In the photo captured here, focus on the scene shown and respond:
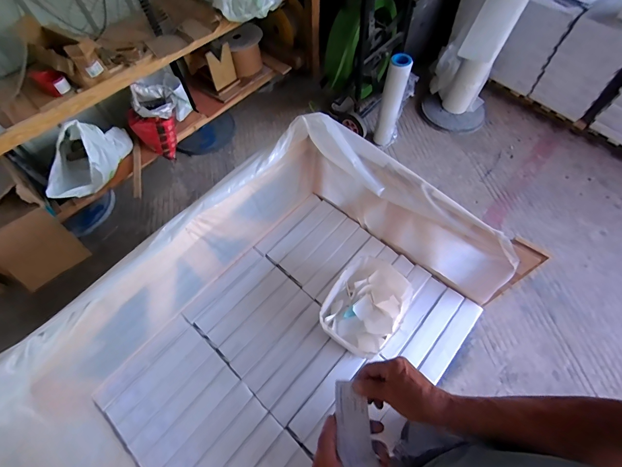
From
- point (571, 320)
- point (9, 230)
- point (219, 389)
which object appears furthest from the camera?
point (571, 320)

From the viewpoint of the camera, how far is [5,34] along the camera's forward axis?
1337mm

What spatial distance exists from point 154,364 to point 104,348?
0.146m

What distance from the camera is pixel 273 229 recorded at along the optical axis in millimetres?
1164

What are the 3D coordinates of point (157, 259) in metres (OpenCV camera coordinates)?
(-0.399, 0.068, 0.797)

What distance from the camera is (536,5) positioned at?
5.875 ft

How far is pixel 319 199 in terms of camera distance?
120.6 cm

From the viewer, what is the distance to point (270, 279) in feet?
3.484

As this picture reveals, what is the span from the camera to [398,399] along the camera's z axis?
1.380 feet

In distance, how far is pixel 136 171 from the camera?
1.620 m

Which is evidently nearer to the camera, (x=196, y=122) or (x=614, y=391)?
(x=614, y=391)

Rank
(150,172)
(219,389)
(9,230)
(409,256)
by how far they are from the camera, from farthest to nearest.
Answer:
(150,172), (9,230), (409,256), (219,389)

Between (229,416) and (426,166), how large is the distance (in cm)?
167.7

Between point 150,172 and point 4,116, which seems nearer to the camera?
point 4,116

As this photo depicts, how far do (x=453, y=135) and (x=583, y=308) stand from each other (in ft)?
3.978

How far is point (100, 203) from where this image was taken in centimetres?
172.7

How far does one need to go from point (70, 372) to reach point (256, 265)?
568 mm

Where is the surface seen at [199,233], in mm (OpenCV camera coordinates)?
(-312, -1, 858)

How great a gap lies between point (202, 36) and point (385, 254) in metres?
1.301

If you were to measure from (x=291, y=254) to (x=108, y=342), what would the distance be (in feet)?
1.931

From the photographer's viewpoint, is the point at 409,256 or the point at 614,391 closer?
the point at 409,256

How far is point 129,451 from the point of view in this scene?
2.698ft

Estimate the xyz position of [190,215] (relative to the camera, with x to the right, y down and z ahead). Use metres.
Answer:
(-0.307, -0.047, 0.781)
